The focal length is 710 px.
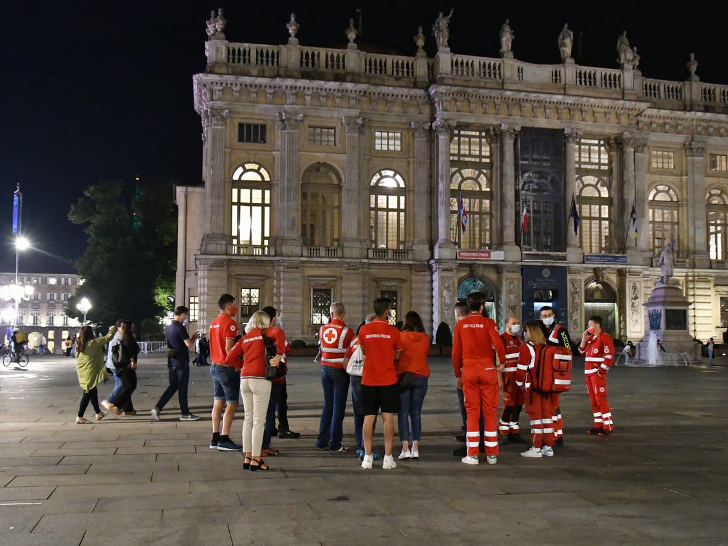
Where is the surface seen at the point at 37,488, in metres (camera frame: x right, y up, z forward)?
(-3.24, -2.14, 7.05)

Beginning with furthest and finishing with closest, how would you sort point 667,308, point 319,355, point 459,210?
point 459,210, point 667,308, point 319,355

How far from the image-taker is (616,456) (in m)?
8.99

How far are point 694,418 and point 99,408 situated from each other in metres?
10.9

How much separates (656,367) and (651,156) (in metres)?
23.6

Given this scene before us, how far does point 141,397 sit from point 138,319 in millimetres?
40854

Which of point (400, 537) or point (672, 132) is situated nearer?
point (400, 537)

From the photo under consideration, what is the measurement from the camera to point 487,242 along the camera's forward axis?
47.1m

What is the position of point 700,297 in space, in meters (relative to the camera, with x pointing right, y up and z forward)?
(23.54, -1.69, 49.49)

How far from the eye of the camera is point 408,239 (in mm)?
46354

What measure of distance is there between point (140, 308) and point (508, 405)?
4948 cm

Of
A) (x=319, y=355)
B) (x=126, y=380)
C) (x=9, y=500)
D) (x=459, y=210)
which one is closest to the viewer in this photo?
(x=9, y=500)

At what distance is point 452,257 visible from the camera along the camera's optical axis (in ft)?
146

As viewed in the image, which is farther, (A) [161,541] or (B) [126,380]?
(B) [126,380]

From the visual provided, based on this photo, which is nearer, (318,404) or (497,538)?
(497,538)

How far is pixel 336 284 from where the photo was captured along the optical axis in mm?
44694

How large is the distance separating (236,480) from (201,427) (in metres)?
4.70

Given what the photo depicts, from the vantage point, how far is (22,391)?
18768 mm

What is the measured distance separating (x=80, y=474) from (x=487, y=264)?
39326mm

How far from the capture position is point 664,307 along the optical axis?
112 feet

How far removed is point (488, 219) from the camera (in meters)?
47.3

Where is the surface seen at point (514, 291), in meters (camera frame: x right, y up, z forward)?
(9.65, -1.18, 45.49)

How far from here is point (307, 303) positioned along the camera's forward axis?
44.5 meters
